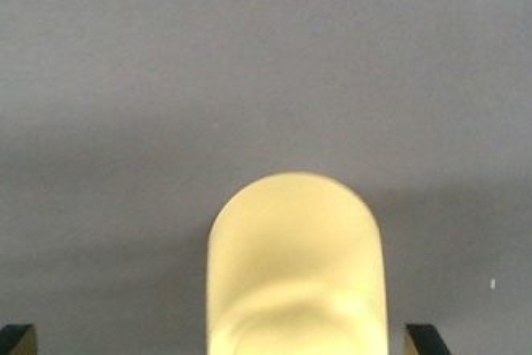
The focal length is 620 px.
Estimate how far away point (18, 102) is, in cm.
26.3
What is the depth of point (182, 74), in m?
0.258
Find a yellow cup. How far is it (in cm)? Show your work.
Pixel: (296, 310)
Edge pixels: (208, 306), (384, 306)
Span in pixels = 384 − 208 = 176 px
Actual span ≈ 5.9 cm
Distance from the camera = focal length × actual span / span in pixels = 620 × 5.9 / 176 = 20.8 cm
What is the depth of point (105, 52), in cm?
25.7
